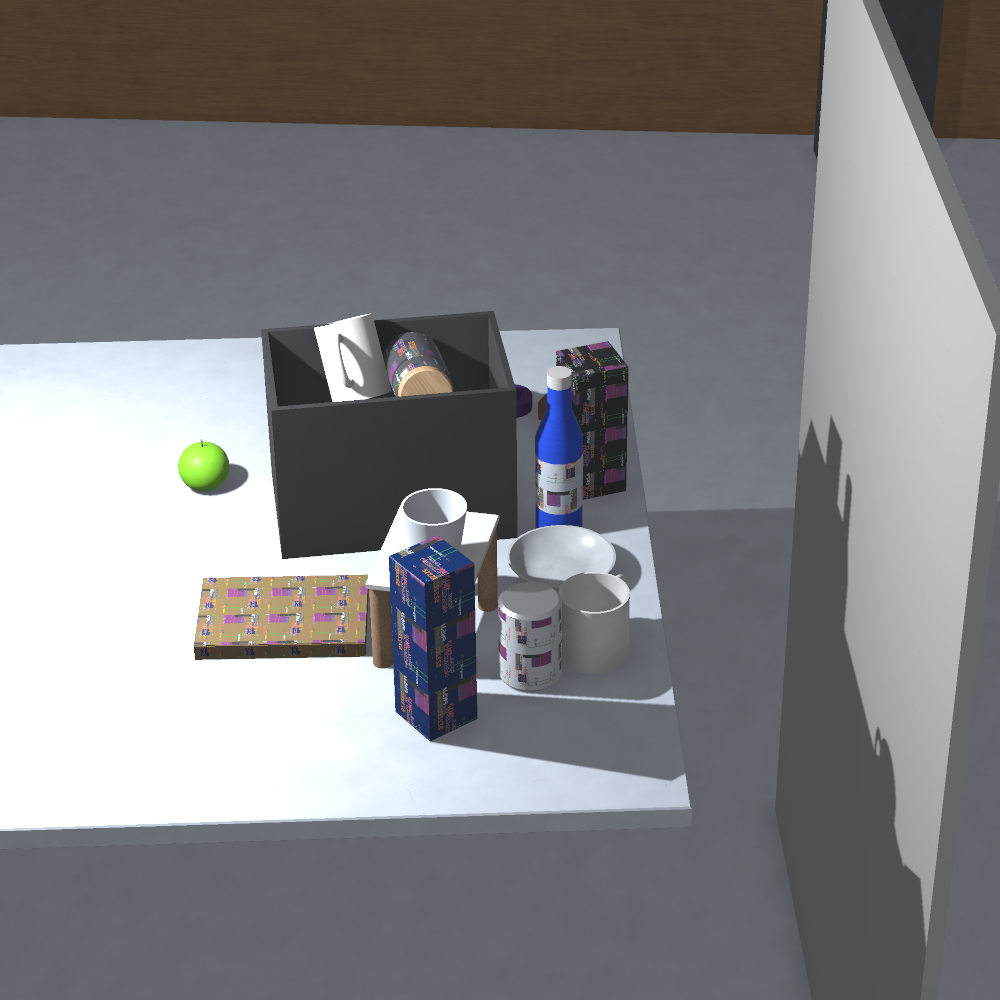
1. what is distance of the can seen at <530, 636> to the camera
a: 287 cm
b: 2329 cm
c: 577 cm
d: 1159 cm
a
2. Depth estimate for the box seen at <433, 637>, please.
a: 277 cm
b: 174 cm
a
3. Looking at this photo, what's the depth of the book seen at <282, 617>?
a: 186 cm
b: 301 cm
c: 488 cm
b
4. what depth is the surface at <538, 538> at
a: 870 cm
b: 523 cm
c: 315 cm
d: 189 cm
c
